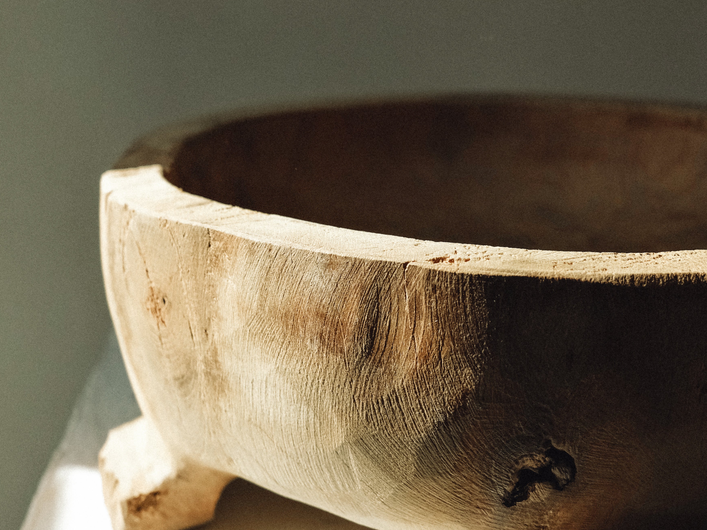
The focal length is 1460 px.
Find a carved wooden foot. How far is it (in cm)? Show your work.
Position in the image: (154, 484)
Endpoints: (102, 447), (206, 522)
Size in the image = sqrt((206 - 102)**2 + (522 - 447)**2) = 128 px
True size ~ 4.3 cm
Distance from the camera = focal length * true size / size in the image = 1460 * 4.3 / 128 = 49.0 cm
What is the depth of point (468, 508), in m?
0.414
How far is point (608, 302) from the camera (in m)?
0.382
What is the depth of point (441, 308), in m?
0.390
